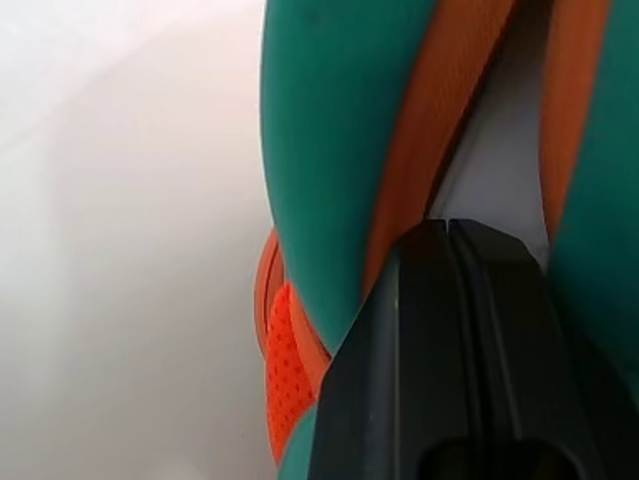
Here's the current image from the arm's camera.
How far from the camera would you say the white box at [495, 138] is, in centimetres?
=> 9
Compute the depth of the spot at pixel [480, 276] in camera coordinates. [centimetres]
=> 7
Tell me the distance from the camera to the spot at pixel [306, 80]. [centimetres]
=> 8
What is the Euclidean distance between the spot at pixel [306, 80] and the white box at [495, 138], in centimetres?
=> 3
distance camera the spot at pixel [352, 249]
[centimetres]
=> 9
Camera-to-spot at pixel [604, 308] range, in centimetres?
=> 8
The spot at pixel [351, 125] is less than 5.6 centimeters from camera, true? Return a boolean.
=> false
